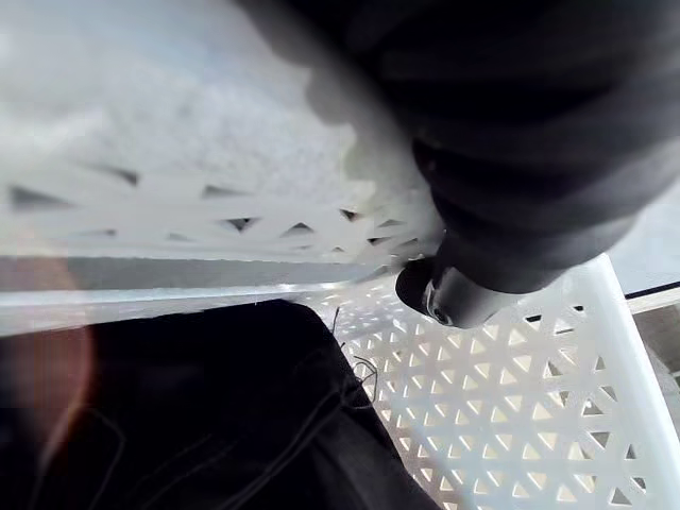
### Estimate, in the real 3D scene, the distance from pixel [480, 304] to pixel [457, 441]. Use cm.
Approximately 10.1 centimetres

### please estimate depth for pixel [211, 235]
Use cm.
Approximately 6.4 centimetres

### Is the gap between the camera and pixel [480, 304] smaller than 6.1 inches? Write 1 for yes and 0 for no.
1

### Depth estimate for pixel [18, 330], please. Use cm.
Approximately 7.8 centimetres

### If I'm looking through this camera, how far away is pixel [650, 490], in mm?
Approximately 102 millimetres

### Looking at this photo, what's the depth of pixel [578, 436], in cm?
Approximately 11.8 centimetres

